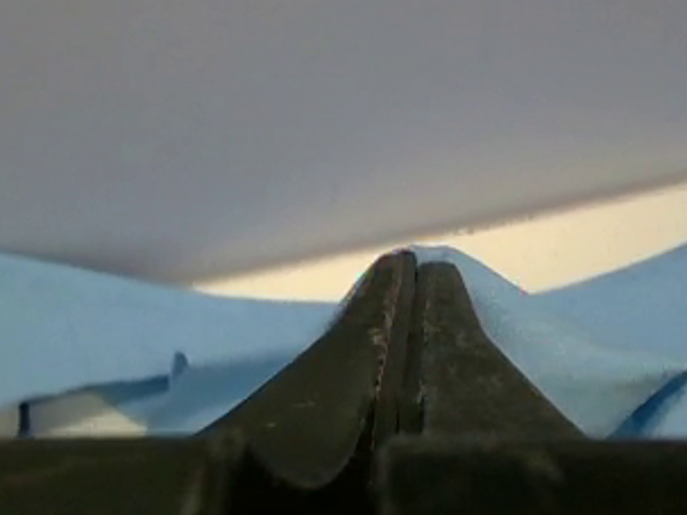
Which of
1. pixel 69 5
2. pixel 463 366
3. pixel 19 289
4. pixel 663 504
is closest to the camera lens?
pixel 663 504

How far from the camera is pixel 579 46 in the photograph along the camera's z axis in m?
0.584

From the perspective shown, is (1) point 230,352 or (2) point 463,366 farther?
(1) point 230,352

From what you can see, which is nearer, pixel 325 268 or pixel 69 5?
pixel 69 5

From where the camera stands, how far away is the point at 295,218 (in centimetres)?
65.6

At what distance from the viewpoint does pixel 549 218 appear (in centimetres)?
72.8

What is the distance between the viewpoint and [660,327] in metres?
0.662

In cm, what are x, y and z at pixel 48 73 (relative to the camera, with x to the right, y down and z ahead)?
(-15.9, -10.1, 49.8)

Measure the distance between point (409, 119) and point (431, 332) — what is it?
50.5 centimetres

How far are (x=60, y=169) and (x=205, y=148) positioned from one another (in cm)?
8.6

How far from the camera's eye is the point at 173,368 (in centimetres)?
60.9

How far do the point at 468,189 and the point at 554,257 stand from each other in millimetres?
94

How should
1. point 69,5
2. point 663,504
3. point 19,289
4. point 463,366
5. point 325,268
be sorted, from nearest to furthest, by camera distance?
point 663,504
point 463,366
point 69,5
point 19,289
point 325,268

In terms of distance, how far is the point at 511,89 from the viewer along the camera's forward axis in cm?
60.4

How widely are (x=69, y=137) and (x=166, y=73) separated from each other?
0.233 ft

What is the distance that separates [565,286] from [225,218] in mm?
266

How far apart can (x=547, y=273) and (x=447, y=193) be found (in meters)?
0.103

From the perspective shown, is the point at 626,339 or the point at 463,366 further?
the point at 626,339

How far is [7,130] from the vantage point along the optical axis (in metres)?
0.522

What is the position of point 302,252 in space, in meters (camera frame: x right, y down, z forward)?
(-0.030, -0.004, 0.692)

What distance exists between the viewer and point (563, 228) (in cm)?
72.4

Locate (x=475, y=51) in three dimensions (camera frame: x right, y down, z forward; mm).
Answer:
(86, -134, 564)

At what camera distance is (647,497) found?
3.3 cm
